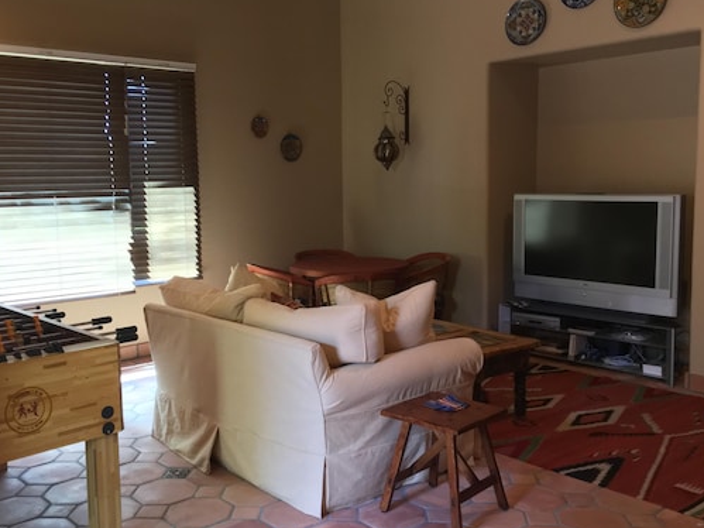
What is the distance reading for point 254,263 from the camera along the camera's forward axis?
20.6 feet

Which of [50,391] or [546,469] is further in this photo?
[546,469]

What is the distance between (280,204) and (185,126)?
1.11m

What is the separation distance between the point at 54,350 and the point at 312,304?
10.8 feet

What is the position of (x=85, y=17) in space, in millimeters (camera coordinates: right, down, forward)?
(-1878, -1734, 5133)

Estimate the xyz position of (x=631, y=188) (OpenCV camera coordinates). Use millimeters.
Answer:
(2029, -550, 5450)

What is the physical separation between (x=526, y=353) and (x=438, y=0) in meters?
3.17

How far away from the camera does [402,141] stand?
6315mm

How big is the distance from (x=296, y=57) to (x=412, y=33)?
1.03 meters

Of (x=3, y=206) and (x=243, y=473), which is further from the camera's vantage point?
(x=3, y=206)

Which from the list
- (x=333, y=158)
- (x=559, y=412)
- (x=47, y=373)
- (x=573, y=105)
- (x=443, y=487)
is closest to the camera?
(x=47, y=373)

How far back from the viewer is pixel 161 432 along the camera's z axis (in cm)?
392

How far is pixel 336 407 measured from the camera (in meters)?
2.98

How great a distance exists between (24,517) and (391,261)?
355 cm

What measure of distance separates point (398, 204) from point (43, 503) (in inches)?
156

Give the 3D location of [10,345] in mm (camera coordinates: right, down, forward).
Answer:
(-1254, 298, 2685)

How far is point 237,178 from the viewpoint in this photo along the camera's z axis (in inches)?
239

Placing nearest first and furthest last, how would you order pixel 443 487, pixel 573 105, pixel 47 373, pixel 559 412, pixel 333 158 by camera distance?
1. pixel 47 373
2. pixel 443 487
3. pixel 559 412
4. pixel 573 105
5. pixel 333 158

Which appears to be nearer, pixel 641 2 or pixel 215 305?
pixel 215 305

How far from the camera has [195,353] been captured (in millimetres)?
3575

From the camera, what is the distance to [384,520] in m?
3.05

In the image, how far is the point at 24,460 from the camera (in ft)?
12.1

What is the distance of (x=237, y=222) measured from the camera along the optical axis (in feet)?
20.1
